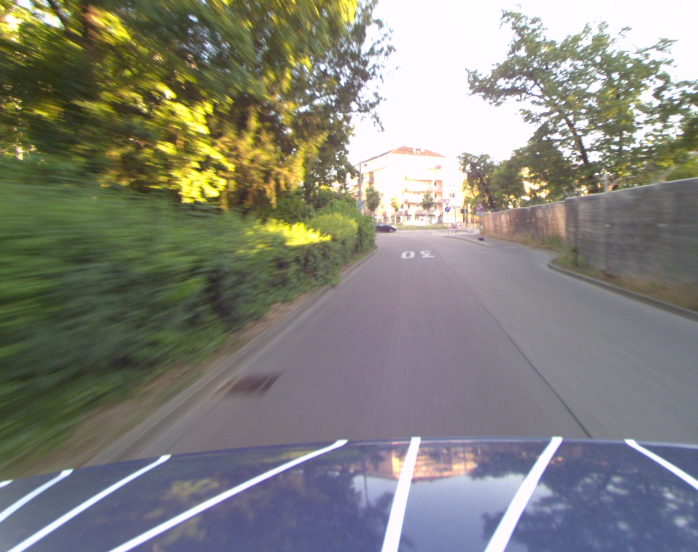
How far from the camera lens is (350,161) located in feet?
101

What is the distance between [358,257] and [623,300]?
38.5 feet

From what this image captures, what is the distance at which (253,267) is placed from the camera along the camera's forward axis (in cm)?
663

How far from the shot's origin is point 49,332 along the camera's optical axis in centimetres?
338

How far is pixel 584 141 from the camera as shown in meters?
17.5

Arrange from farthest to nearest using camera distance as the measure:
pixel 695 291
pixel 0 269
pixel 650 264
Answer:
1. pixel 650 264
2. pixel 695 291
3. pixel 0 269

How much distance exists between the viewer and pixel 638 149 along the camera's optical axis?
1528cm

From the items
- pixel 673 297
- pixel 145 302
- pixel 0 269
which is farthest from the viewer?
pixel 673 297

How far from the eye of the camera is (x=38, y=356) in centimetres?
323

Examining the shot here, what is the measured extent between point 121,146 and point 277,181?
3673mm

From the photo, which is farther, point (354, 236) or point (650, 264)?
point (354, 236)

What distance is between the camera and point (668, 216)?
6.93 m

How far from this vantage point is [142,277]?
158 inches

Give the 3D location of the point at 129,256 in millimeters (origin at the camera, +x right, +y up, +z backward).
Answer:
(-1582, 176, -3425)

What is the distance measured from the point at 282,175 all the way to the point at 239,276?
4888mm

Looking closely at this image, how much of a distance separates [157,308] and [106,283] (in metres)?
1.57

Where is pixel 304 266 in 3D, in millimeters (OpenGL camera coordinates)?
(-905, 261, -9695)

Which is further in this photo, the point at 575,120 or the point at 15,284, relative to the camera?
the point at 575,120

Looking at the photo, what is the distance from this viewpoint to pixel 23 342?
3.12m

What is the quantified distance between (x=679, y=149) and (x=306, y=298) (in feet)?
56.7

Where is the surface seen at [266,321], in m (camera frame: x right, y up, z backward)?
(-1.23, -0.69, -7.13)

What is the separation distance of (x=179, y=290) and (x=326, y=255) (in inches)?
233

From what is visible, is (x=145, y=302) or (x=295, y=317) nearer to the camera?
(x=145, y=302)
